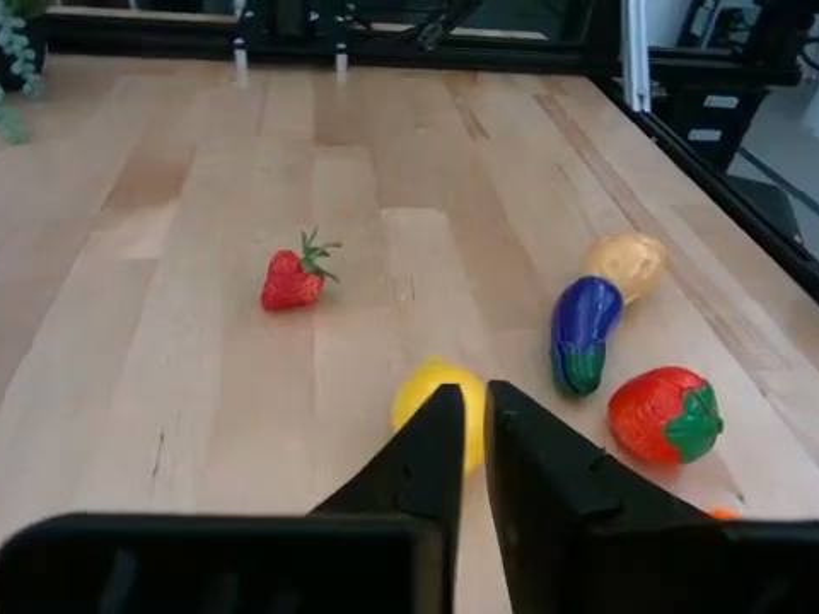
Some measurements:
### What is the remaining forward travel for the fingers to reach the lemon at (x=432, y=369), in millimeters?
119mm.

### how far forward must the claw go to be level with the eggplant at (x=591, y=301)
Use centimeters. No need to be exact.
18cm.

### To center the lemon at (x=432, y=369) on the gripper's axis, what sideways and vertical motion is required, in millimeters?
Left: 5mm and down: 49mm.

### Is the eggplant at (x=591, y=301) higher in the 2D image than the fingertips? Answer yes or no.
Yes.

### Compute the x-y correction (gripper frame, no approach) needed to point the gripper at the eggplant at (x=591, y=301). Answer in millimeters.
Right: 79mm and down: 38mm.

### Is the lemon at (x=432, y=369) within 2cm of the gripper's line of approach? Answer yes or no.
No.

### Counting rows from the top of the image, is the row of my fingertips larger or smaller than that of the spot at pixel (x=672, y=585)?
Smaller.

